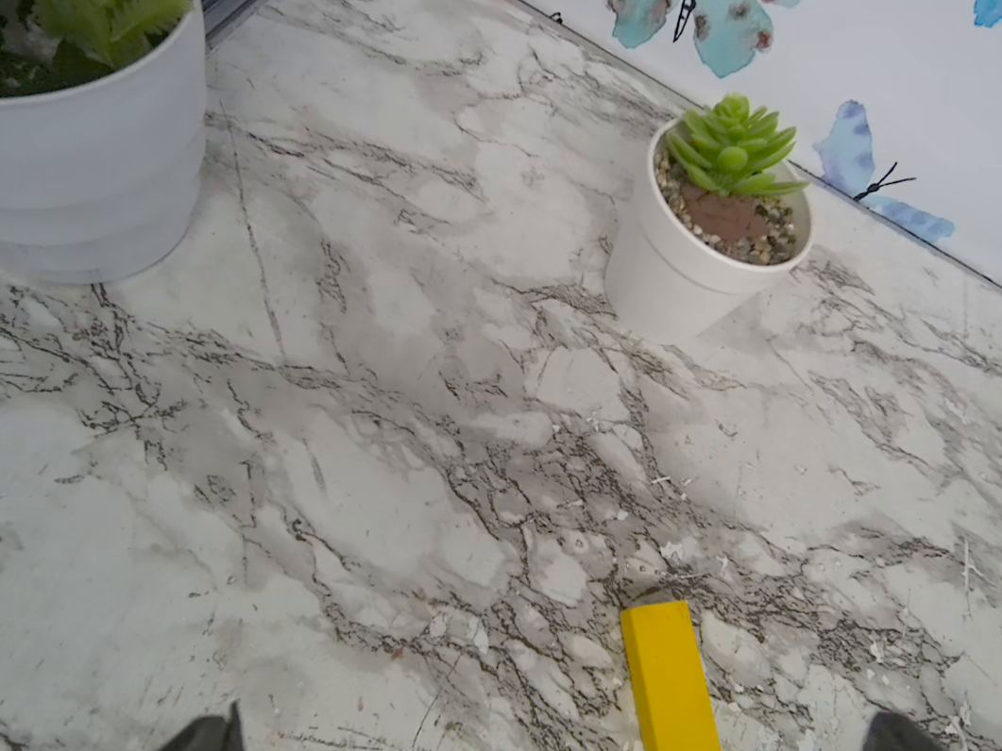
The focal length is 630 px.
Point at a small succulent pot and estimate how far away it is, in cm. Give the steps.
Pixel: (676, 284)
Opposite edges: (620, 207), (765, 287)
Apparent size = √((765 - 620)² + (287 - 207)²) = 166 px
Actual size ≈ 8.1 cm
Depth = focal length · actual size / apparent size = 630 · 8.1 / 166 = 30.7 cm
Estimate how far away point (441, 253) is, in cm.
35.1
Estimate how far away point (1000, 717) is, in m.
0.33
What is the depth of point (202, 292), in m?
0.30
